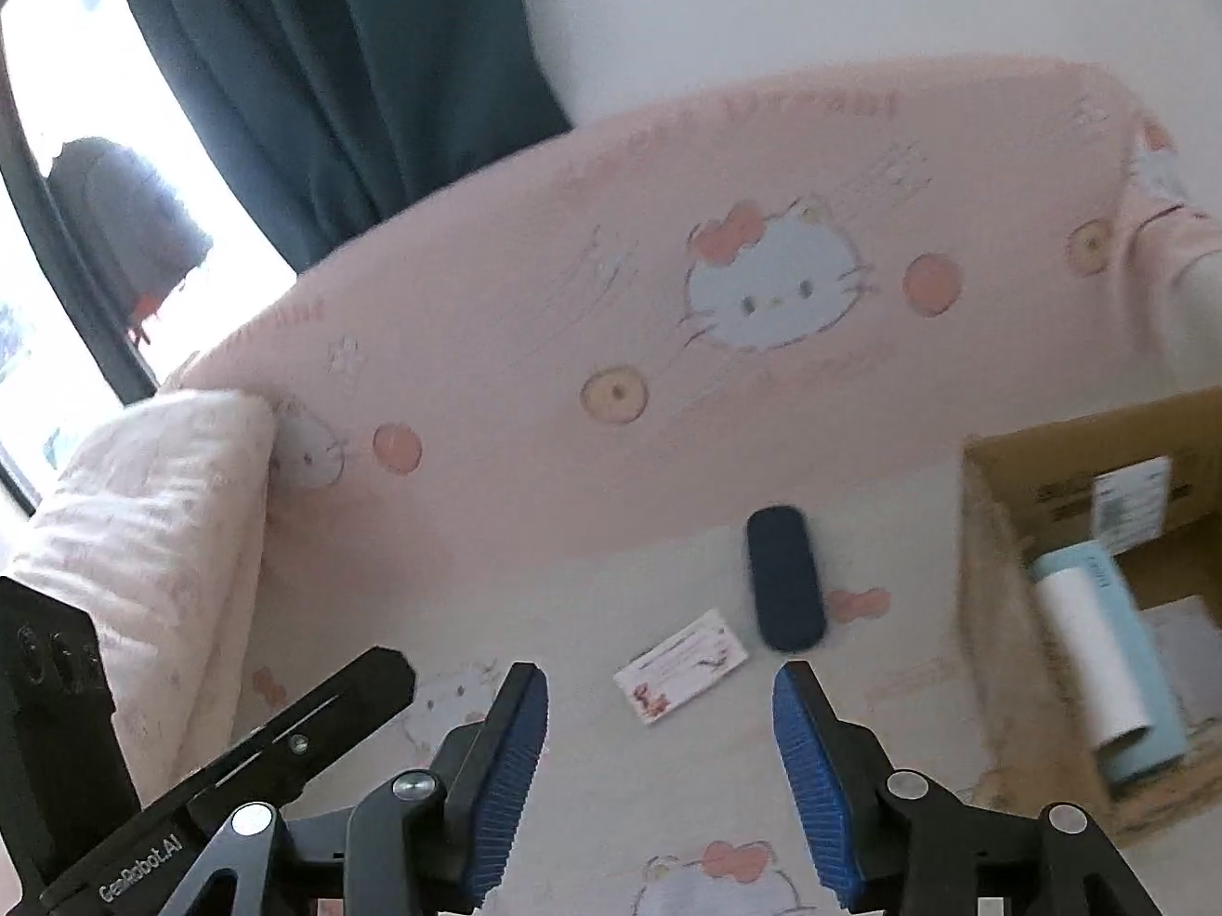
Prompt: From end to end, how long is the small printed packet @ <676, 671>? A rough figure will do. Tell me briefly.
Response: Roughly 11 centimetres at its longest.

